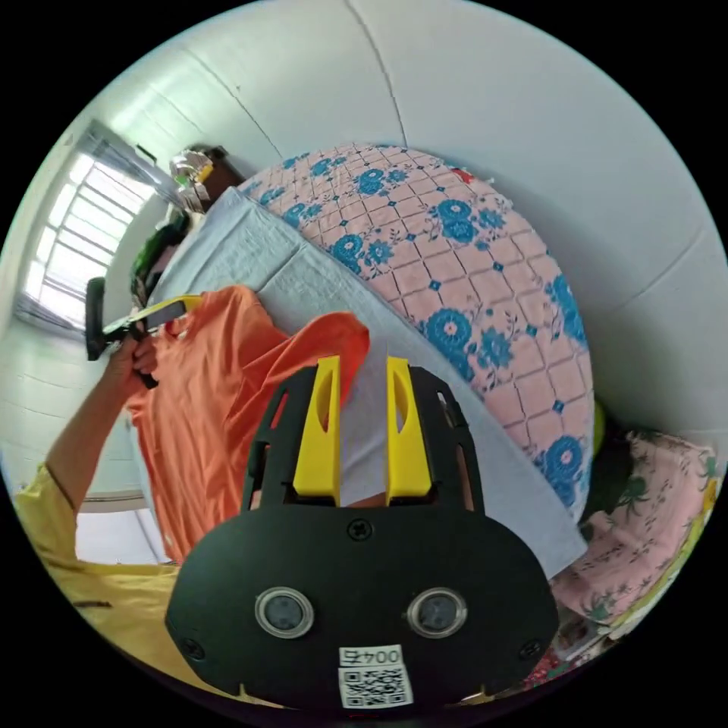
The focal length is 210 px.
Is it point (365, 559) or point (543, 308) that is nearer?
point (365, 559)

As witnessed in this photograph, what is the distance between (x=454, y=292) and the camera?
0.643ft

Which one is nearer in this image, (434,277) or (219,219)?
(434,277)

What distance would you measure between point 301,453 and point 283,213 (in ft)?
1.377

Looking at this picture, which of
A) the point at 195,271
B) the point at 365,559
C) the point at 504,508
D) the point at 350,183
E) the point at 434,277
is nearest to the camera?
the point at 365,559

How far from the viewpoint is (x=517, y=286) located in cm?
17.6

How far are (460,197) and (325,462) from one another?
1.086 ft

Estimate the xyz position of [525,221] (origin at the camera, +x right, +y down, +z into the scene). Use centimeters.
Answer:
(19.9, -18.3, 18.0)

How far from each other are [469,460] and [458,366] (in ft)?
0.430

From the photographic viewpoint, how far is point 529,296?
0.171 meters

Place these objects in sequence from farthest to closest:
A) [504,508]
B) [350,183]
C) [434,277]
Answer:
[350,183]
[434,277]
[504,508]

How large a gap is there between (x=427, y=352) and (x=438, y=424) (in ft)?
0.397

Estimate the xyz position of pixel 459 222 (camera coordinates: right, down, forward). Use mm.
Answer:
(114, -178, 207)

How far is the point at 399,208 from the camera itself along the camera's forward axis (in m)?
0.237

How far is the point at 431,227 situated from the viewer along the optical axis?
0.713 feet

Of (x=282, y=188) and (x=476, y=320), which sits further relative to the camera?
(x=282, y=188)

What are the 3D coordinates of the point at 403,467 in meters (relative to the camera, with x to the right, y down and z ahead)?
(0.012, 0.033, 0.065)

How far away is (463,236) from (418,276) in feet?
0.260

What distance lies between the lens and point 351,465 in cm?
19.1

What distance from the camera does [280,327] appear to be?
0.816 ft

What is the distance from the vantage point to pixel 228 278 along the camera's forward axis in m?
0.314

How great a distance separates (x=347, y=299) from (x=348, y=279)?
1.07 inches

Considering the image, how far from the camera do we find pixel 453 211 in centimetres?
21.2
